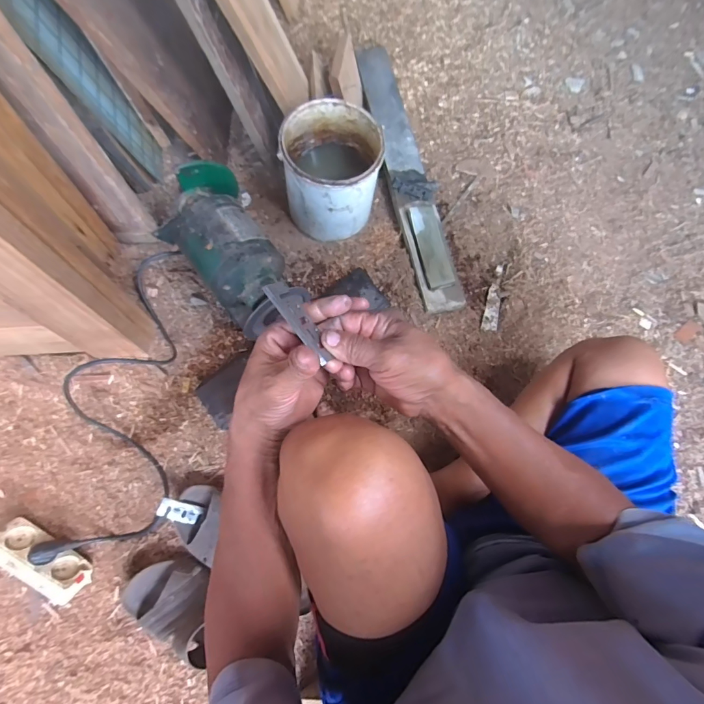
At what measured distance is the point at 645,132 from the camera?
92.0 cm

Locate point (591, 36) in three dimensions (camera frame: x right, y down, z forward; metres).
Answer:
(0.616, -0.813, 1.008)

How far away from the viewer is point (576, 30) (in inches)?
39.94

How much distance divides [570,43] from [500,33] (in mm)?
186

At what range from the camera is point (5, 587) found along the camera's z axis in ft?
2.153

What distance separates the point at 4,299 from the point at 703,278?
122.0 centimetres

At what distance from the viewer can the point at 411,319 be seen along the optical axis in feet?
2.512

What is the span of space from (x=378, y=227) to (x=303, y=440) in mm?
624

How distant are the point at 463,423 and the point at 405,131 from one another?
75.1 centimetres

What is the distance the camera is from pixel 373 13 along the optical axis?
96.4 centimetres

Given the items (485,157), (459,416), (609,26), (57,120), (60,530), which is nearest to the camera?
(459,416)

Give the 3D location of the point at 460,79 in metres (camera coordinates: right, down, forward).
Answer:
(0.265, -0.663, 0.952)

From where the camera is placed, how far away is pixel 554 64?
0.984 m

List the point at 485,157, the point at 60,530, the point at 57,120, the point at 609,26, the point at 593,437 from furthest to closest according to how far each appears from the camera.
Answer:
the point at 609,26 → the point at 485,157 → the point at 60,530 → the point at 57,120 → the point at 593,437

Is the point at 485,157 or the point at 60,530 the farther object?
the point at 485,157

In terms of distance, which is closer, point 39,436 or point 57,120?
point 57,120

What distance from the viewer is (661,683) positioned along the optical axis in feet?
0.652

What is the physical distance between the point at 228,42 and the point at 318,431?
0.705 metres

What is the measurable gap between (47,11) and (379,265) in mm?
654

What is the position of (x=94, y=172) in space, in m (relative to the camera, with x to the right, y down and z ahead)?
(-0.434, -0.302, 0.660)

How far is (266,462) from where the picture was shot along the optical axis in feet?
1.198

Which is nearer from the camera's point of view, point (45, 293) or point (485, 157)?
point (45, 293)

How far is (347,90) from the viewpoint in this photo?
773 millimetres
